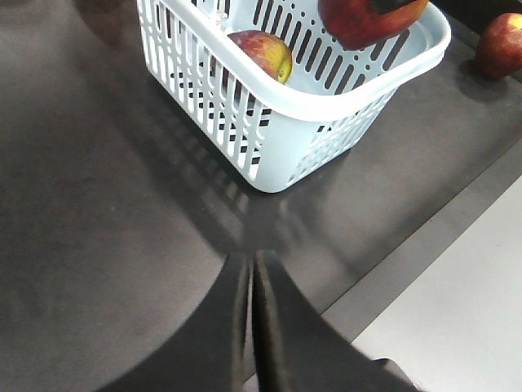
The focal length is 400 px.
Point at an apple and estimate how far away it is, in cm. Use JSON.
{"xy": [499, 49], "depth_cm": 52.9}
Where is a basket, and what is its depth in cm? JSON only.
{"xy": [278, 131], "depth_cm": 30.4}
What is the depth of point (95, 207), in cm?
35.3
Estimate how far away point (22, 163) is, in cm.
36.6
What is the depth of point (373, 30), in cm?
30.5
